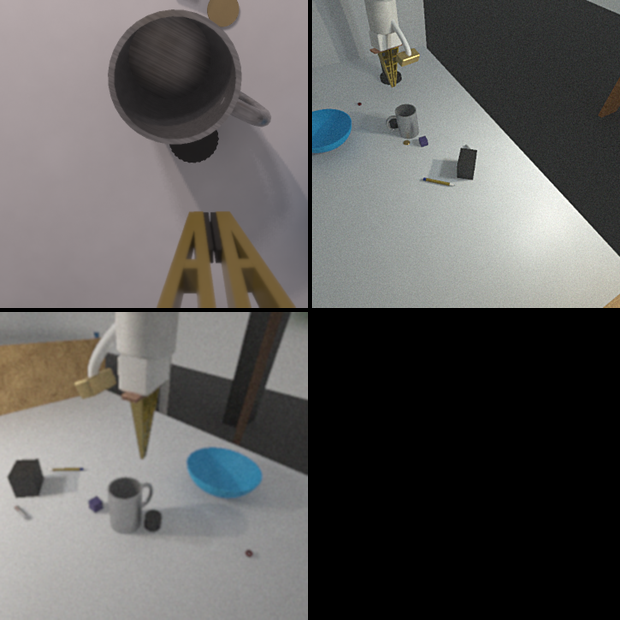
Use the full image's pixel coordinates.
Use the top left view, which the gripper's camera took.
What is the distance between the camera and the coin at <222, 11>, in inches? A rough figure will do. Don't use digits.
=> ten inches
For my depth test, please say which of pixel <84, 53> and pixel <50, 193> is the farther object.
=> pixel <50, 193>
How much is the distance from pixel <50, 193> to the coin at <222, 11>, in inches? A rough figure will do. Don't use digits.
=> eight inches
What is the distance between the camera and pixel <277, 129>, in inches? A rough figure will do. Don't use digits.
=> eleven inches
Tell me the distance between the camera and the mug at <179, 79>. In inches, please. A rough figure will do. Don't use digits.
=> eleven inches
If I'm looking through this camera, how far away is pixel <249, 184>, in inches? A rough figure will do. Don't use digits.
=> twelve inches
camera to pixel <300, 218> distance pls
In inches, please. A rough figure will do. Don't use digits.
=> thirteen inches
